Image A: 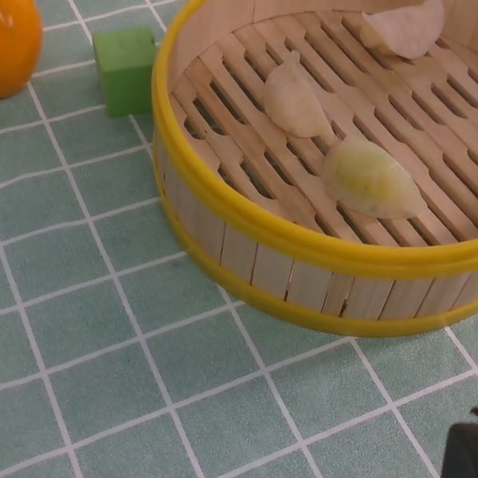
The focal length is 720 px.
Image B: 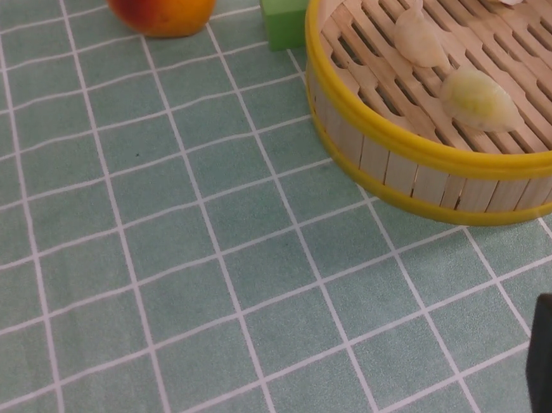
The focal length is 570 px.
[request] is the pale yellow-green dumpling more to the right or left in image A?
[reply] Right
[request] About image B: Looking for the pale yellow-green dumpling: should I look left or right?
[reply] Right
